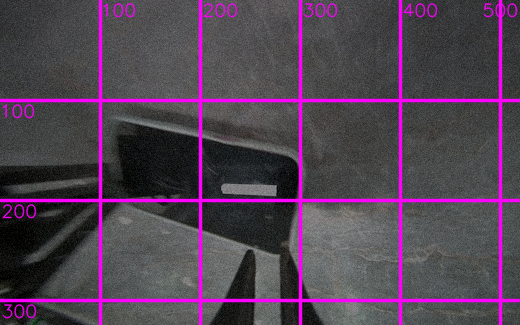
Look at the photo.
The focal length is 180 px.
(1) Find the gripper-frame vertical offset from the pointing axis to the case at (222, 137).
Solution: 1.6 in up.
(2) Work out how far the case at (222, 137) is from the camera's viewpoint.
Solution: 5.0 in.
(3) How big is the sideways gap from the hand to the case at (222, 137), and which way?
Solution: 1.1 in to the left.
